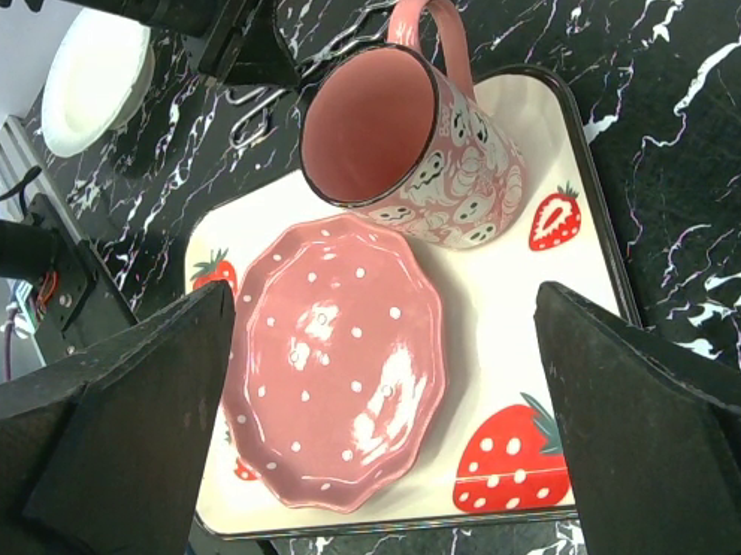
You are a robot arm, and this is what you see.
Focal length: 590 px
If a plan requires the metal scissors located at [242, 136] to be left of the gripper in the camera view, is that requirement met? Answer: yes
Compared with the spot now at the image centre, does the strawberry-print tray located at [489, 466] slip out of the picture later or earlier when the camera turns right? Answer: later
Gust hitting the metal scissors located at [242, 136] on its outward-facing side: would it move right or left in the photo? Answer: right
